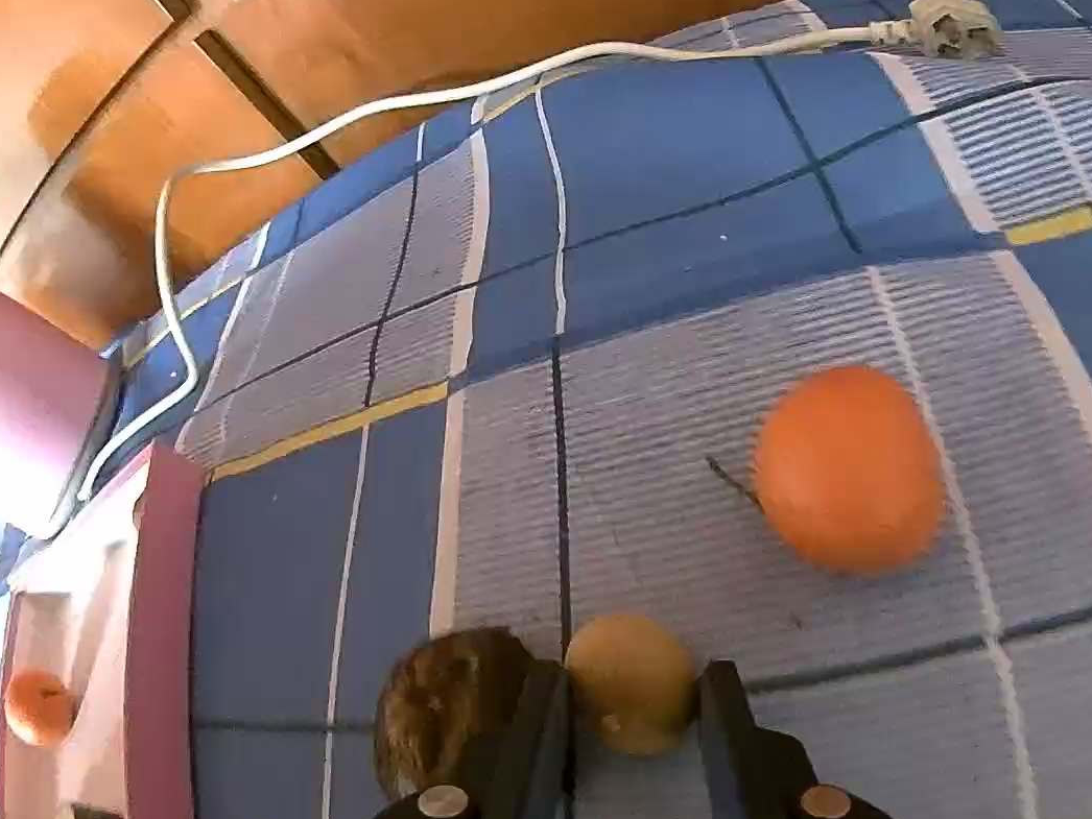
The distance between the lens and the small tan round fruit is 0.12 m.
